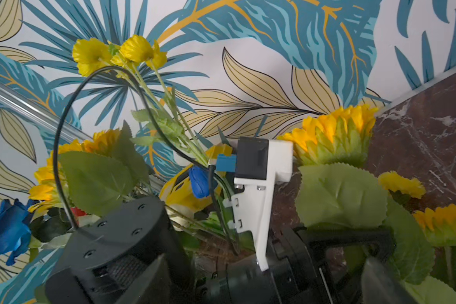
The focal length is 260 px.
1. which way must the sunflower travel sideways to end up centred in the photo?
Left.
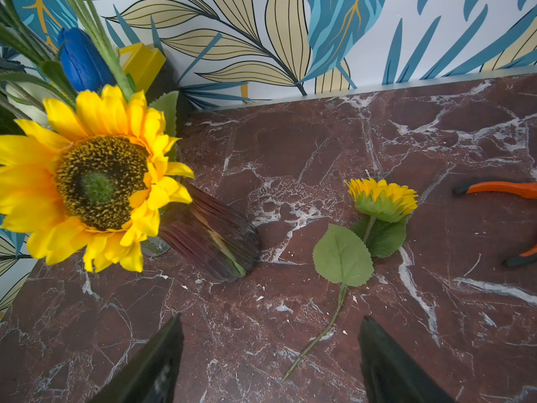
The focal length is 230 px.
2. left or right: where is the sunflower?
Left.
